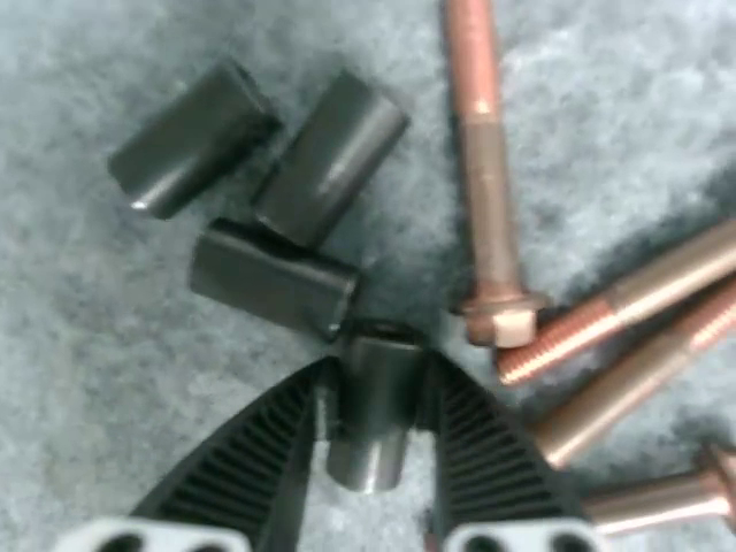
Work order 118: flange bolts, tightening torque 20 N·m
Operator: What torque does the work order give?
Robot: 20 N·m
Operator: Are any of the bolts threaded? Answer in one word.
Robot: Yes
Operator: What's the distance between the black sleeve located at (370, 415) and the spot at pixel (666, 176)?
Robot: About 7.3 centimeters.
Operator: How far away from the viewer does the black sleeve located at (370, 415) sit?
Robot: About 10.3 centimeters.
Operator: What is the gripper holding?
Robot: A dark metal cylinder
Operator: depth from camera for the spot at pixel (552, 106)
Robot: About 9.8 centimeters.
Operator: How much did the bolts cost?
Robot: Can't tell from the photo
